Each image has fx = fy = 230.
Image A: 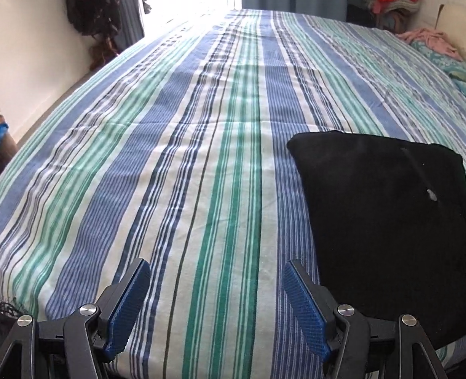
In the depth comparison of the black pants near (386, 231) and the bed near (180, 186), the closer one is the black pants.
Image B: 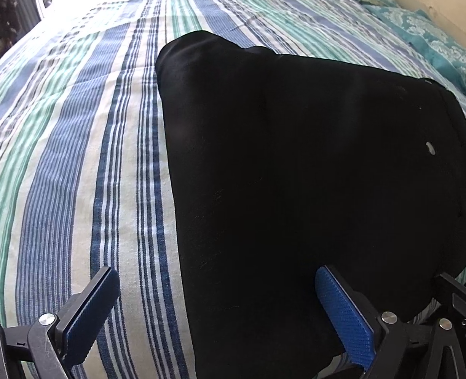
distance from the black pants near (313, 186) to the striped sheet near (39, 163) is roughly 21.8 cm
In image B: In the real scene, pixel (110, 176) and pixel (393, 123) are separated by 21.3 cm, point to point.
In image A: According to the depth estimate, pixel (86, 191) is 24.3 cm from the camera.
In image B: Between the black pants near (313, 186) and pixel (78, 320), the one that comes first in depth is pixel (78, 320).
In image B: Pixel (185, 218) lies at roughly 10.8 cm from the camera.
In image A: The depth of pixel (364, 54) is 68.6 cm.
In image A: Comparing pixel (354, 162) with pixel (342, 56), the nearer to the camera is pixel (354, 162).
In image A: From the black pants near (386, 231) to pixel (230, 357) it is 17.4 cm.
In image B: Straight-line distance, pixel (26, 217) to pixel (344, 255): 21.7 cm.
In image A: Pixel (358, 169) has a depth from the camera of 23.4 cm.
